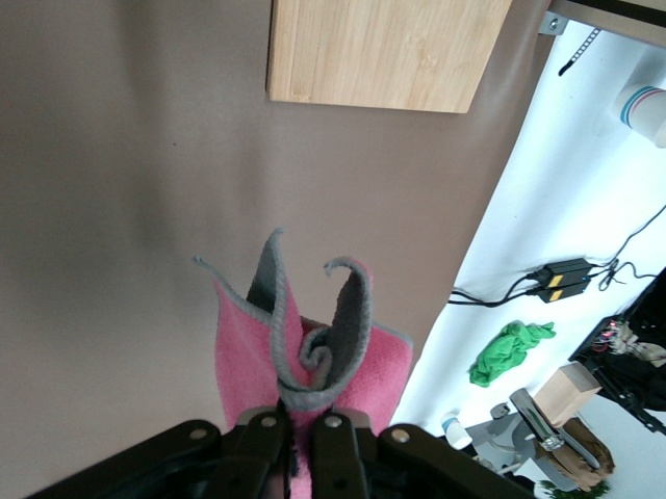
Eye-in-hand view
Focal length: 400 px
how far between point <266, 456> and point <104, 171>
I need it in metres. 0.376 m
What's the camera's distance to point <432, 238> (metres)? 0.617 m
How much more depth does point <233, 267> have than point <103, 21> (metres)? 0.206 m
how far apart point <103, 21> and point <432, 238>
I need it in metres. 0.476 m
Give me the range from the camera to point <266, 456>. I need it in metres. 0.097 m
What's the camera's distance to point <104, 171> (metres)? 0.384 m
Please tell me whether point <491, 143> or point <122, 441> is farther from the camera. Point <122, 441>
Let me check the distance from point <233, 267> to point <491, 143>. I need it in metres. 0.376 m
